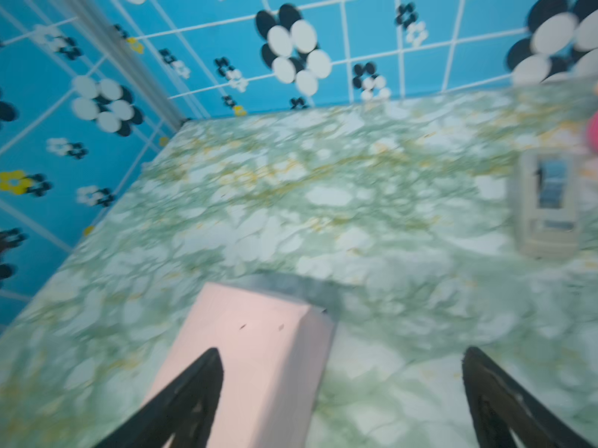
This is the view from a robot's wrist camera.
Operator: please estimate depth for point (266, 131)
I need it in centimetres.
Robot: 61.1 centimetres
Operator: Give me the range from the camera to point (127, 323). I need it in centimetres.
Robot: 44.2 centimetres
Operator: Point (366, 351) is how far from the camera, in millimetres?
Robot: 266 millimetres
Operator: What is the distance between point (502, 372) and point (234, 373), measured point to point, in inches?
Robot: 8.5 inches
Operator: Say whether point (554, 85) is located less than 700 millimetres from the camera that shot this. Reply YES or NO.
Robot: YES
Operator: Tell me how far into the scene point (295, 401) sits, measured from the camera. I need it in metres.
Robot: 0.235 metres
